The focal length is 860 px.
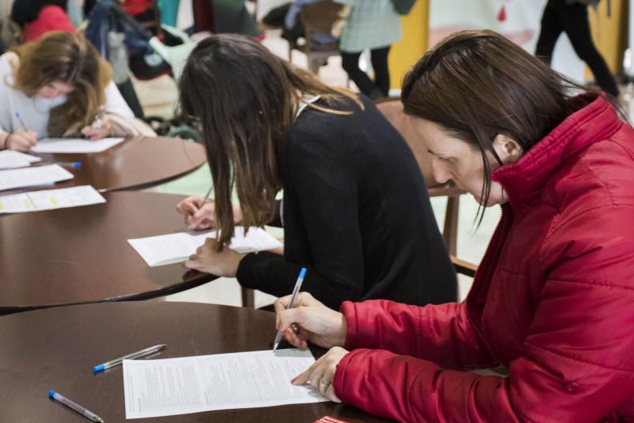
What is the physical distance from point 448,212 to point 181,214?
1.05 metres

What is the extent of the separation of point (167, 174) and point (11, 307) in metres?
1.22

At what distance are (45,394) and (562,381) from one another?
745 mm

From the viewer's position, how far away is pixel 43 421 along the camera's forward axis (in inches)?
47.2

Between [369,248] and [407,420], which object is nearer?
[407,420]

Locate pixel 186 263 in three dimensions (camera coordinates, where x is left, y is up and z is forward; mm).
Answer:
(290, -116, 1895)

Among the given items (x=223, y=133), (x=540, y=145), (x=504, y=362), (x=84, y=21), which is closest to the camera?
(x=540, y=145)

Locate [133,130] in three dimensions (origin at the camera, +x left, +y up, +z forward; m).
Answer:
(0.75, 0.33, 3.48)

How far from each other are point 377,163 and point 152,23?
7078 millimetres

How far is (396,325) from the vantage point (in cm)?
143

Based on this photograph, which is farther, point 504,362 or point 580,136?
point 504,362

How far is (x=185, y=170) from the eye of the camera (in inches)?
114

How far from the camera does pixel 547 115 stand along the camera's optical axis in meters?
1.16

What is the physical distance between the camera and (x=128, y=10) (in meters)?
8.46

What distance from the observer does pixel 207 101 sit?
178cm

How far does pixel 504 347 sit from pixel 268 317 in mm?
468

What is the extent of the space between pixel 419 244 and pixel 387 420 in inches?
27.4

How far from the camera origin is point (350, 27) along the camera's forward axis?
705 cm

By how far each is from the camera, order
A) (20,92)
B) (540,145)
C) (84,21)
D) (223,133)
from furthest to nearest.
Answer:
1. (84,21)
2. (20,92)
3. (223,133)
4. (540,145)

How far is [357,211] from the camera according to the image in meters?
1.76

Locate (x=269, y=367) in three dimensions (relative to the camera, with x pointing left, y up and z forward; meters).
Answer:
(0.08, -0.25, 1.36)

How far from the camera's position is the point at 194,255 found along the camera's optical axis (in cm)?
191

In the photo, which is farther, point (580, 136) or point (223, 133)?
point (223, 133)
